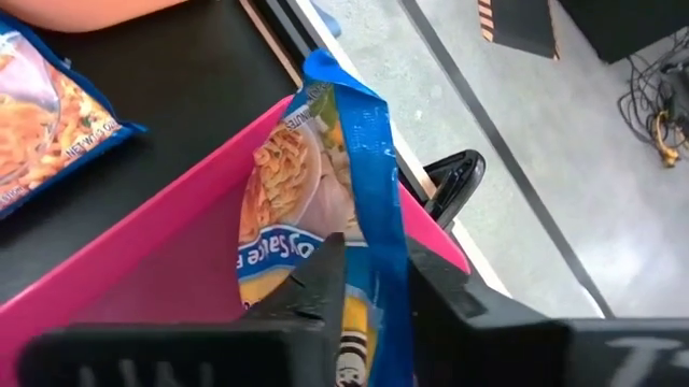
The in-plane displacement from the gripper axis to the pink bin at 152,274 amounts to 105 mm left and 44 mm down.
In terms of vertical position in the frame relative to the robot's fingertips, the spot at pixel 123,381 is further down.
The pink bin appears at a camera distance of 173 mm.
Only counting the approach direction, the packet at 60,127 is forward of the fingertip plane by 55 mm.
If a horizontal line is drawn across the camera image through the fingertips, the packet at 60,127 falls above it.
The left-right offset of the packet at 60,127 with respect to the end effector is 133 mm left.
